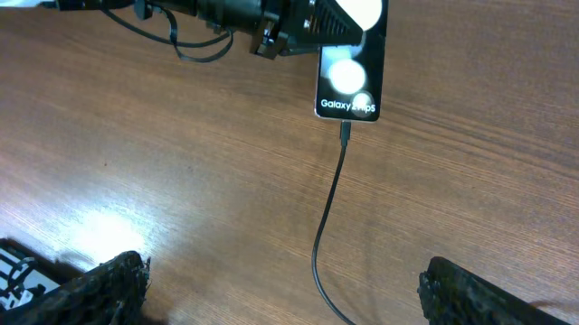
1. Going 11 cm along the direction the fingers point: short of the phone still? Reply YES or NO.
YES
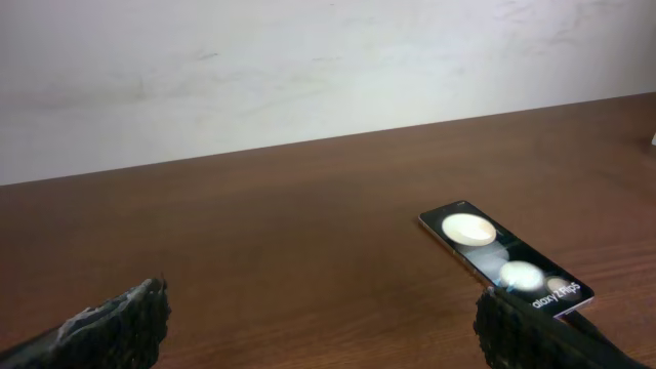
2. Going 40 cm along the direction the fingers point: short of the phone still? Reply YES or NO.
NO
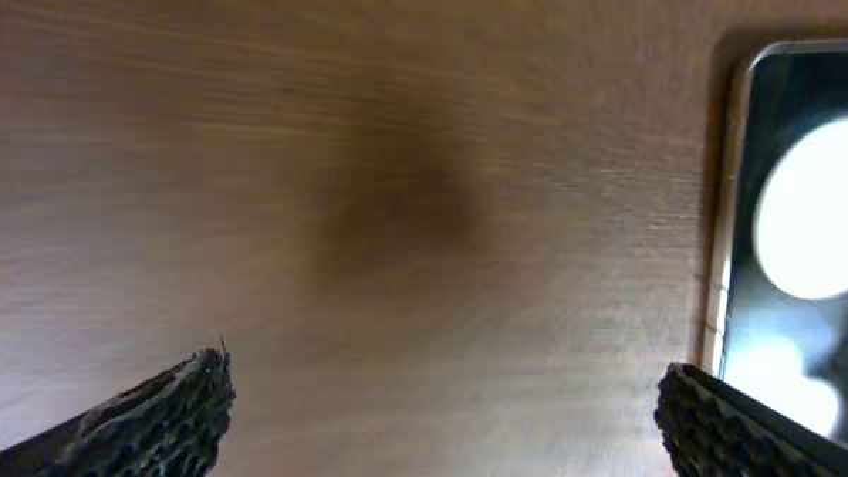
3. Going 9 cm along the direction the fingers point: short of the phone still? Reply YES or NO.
NO
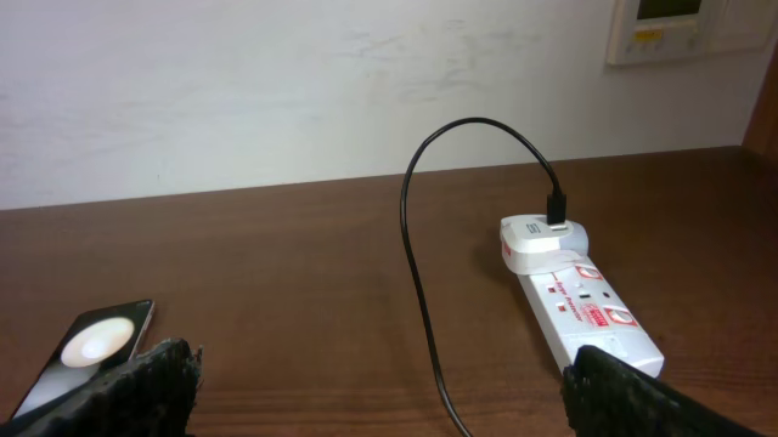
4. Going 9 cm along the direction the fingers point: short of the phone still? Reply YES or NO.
YES
